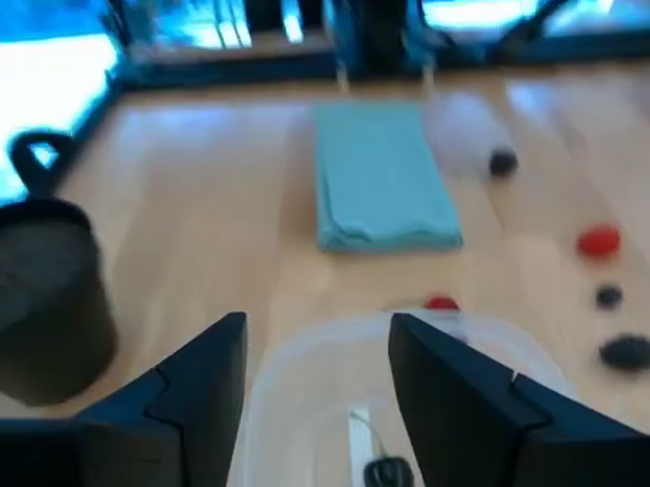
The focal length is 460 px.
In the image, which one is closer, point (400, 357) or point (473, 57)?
point (400, 357)

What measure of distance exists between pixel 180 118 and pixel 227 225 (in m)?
0.22

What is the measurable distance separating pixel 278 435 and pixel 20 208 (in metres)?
0.22

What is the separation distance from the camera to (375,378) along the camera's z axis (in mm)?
291

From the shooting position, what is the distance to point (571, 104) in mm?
538

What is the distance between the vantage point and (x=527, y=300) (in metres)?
0.34

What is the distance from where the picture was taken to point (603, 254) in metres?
0.36

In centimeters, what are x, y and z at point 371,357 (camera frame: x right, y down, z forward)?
(2.8, 7.0, 28.5)

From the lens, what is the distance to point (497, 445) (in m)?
0.06

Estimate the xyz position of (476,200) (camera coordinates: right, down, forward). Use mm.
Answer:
(133, -38, 422)

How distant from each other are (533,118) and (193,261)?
0.39m

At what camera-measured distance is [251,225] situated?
0.41 metres

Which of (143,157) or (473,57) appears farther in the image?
(473,57)

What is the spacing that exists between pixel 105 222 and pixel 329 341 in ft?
0.88

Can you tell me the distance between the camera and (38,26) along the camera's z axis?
9.197 ft

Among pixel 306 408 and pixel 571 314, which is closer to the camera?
pixel 306 408

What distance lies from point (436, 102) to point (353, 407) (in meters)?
0.40

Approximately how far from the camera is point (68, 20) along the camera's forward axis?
2.85 meters

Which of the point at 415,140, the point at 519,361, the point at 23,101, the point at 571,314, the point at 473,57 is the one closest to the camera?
the point at 519,361

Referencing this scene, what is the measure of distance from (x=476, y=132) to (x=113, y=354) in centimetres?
41.3

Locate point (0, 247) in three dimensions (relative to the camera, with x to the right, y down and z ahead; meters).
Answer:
(-0.203, 0.002, 0.266)

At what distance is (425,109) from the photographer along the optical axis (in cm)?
54.4

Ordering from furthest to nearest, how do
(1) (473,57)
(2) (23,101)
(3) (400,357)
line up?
(2) (23,101), (1) (473,57), (3) (400,357)
